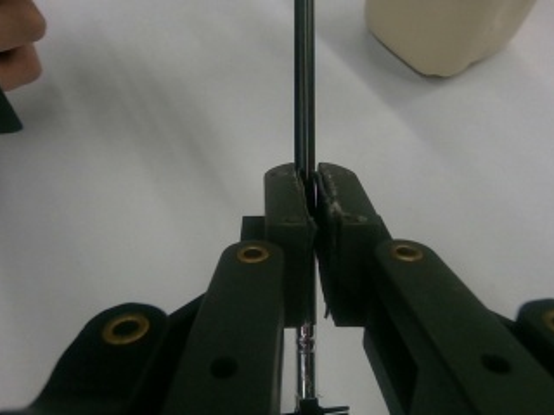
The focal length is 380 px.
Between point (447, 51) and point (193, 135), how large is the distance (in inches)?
6.23

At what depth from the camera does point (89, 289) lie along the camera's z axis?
19.3cm

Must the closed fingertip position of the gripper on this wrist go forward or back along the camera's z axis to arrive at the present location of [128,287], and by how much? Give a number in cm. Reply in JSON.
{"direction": "forward", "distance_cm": 8.0}

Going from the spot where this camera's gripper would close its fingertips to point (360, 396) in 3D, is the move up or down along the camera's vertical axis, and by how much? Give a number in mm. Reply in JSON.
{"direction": "down", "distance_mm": 77}

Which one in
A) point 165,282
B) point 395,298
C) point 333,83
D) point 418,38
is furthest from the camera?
point 333,83

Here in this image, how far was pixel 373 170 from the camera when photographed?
0.215 meters

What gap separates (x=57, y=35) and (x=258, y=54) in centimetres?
15.4

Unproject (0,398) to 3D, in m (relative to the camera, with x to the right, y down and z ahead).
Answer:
(-0.126, 0.088, 0.172)

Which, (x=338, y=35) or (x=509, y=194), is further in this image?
(x=338, y=35)

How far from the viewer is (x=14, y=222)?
0.697 feet

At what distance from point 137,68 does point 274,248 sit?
0.233 metres

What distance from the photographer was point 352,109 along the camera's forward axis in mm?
236

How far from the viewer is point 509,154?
0.216 m

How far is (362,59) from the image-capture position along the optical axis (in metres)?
0.254

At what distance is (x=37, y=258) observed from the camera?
0.662 ft

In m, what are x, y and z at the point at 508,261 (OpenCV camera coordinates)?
(0.117, 0.028, 0.188)

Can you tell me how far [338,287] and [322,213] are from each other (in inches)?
0.79

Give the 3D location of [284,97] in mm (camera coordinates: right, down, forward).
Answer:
(5, -71, 243)

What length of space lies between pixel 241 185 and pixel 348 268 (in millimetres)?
141

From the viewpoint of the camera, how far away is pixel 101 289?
0.632 ft

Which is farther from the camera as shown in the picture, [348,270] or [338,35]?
[338,35]

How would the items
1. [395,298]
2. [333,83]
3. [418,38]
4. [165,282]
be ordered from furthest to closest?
[333,83]
[418,38]
[165,282]
[395,298]

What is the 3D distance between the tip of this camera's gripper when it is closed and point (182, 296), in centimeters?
10.2

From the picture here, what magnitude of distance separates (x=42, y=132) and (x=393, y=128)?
222mm

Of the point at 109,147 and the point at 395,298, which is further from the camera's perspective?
the point at 109,147

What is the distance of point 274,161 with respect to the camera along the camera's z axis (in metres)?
0.222

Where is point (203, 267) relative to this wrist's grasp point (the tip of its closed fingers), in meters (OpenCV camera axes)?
(-0.048, 0.024, 0.083)
